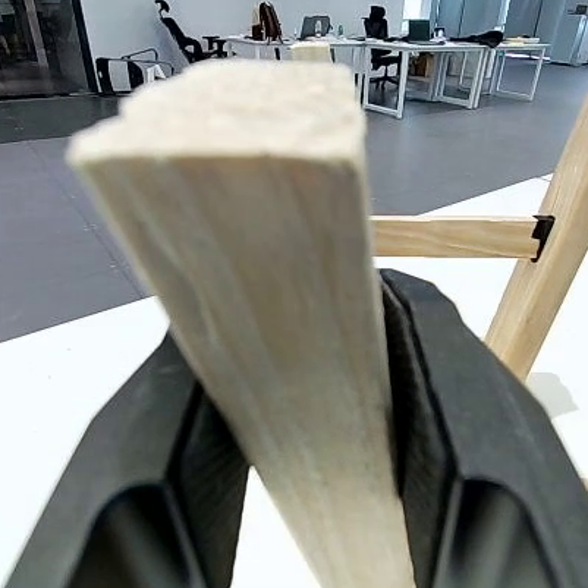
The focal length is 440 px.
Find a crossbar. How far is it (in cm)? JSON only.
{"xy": [449, 236], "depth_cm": 21.5}
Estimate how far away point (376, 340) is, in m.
0.062
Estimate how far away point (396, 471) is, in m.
0.076
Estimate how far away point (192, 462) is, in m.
0.059
